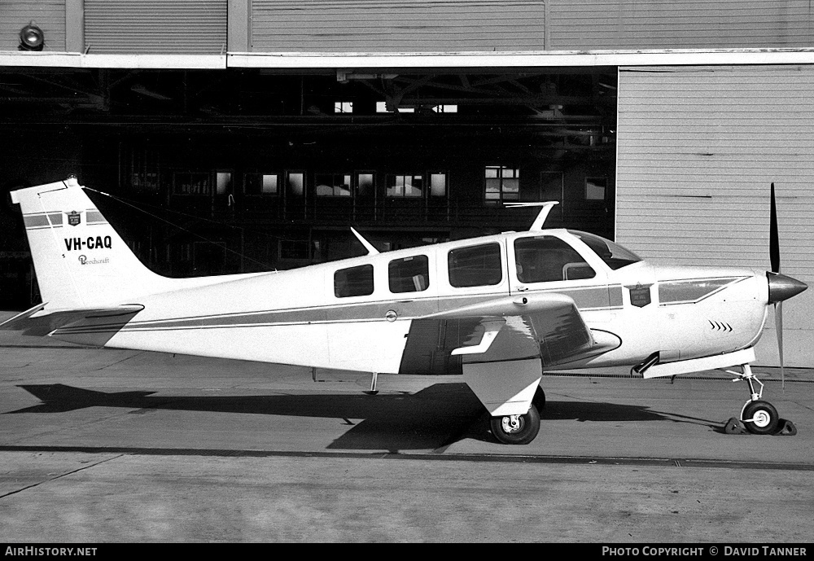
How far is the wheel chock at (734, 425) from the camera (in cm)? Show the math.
Opposite edges: (723, 428), (745, 428)
Real size ≈ 25.9 cm
Apparent size = 745 - 723 = 22 px
Focal length ≈ 810 px
Distance from the camera = focal length × real size / apparent size = 810 × 25.9 / 22 = 953.6 cm
